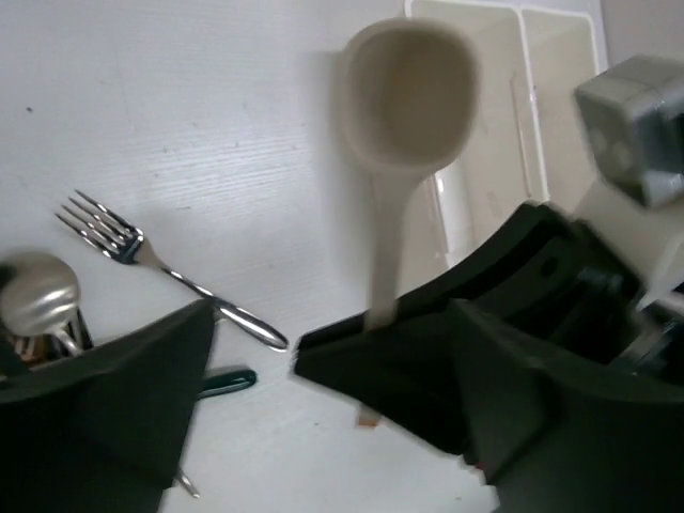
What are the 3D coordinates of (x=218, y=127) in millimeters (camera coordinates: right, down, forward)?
(-99, -105, 325)

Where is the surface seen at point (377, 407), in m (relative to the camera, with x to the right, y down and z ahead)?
(0.014, 0.063, 0.181)

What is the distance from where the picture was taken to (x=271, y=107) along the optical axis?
1.147ft

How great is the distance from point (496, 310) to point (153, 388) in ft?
0.37

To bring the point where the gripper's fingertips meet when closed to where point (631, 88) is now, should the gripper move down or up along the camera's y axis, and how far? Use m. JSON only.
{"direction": "up", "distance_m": 0.071}

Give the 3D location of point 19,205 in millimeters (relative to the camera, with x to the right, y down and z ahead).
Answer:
(-203, -35, 258)

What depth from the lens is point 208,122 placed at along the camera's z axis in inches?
12.65

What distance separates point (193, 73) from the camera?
0.32 metres

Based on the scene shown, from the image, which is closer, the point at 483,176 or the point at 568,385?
the point at 568,385

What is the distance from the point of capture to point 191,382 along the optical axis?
0.420 ft

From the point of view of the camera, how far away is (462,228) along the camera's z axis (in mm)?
466

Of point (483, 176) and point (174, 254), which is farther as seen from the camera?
point (483, 176)

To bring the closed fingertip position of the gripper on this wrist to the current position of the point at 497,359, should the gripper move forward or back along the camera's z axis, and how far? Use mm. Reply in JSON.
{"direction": "back", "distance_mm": 48}

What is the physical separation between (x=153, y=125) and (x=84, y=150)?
4.8cm

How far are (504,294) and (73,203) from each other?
0.27 meters

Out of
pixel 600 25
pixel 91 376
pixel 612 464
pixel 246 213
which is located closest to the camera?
pixel 612 464

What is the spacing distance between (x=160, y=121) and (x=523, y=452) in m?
0.31

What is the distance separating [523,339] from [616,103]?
0.08m

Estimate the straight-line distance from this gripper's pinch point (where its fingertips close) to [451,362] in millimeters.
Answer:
56

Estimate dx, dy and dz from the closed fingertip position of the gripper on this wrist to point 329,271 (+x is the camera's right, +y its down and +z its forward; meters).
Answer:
(-0.008, -0.008, 0.230)

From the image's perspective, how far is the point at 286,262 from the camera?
14.05 inches

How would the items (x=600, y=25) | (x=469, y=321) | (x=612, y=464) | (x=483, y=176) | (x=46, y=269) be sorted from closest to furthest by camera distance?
(x=612, y=464) → (x=469, y=321) → (x=46, y=269) → (x=483, y=176) → (x=600, y=25)

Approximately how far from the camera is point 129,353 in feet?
0.31

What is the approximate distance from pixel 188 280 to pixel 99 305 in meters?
0.06

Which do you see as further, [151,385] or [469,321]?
[469,321]

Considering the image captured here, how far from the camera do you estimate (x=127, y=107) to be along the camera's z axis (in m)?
0.29

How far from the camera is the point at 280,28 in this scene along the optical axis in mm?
353
